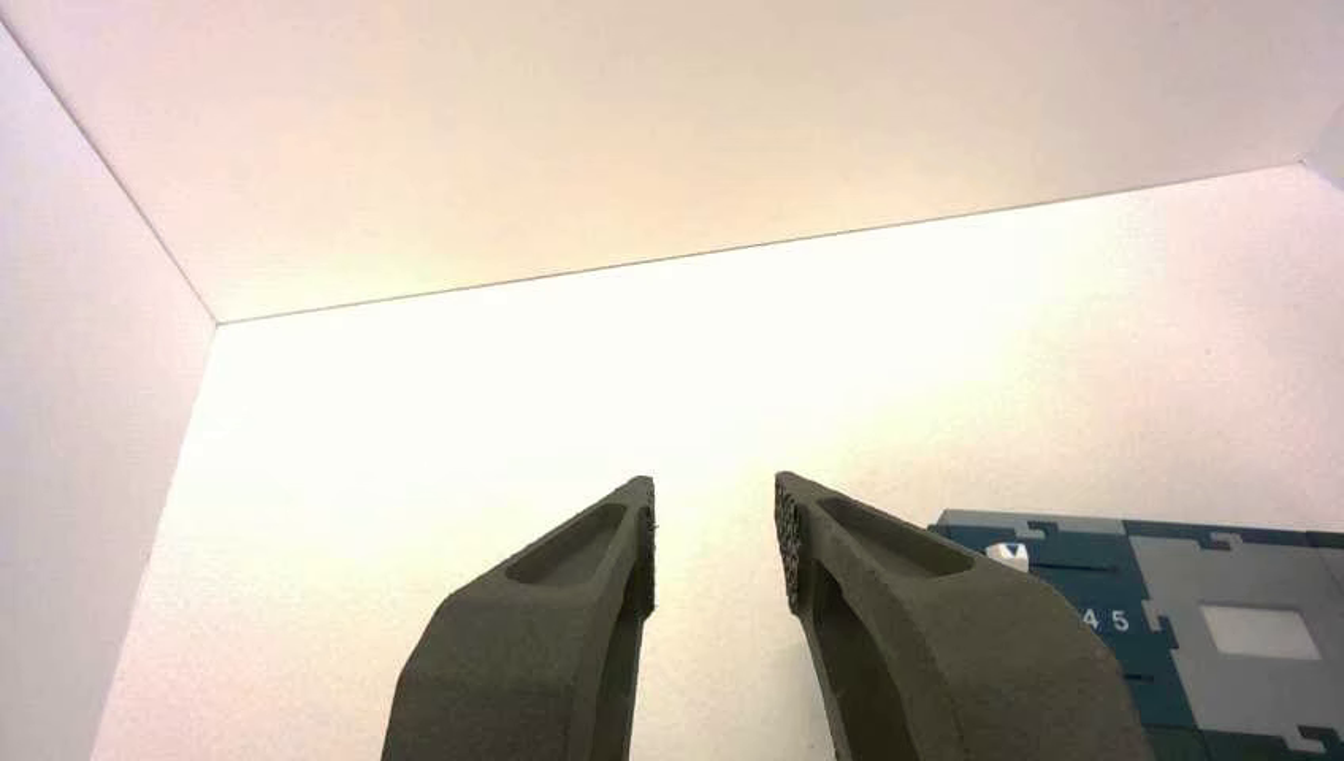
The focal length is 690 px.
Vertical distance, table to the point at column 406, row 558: 0.000 m
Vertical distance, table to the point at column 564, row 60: 0.183 m
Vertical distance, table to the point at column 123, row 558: 0.020 m
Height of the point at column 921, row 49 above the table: 0.161 m
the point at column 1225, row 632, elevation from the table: 0.061 m
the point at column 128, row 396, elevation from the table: 0.058 m
